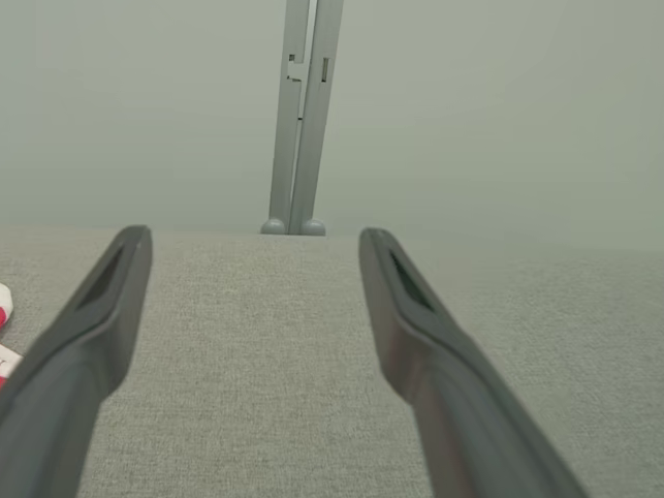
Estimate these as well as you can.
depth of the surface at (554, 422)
roughly 32.2 centimetres
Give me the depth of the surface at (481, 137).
roughly 83.7 centimetres
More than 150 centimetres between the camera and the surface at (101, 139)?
no
